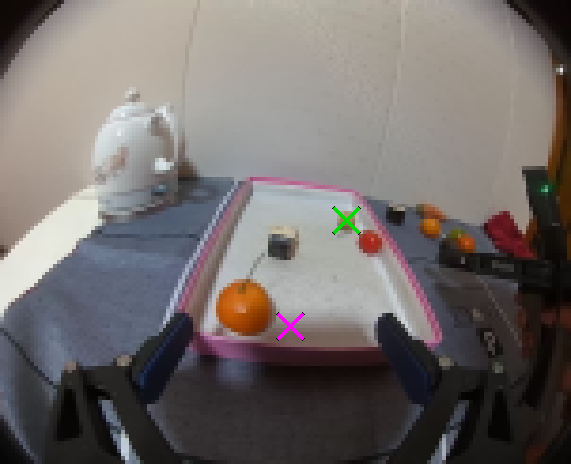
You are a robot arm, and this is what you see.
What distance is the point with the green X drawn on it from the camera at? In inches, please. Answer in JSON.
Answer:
{"answer_in": 11.2}
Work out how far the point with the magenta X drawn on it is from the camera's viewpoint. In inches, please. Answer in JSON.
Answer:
{"answer_in": 6.3}
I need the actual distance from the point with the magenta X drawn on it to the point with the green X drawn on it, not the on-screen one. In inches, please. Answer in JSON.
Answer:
{"answer_in": 7.0}
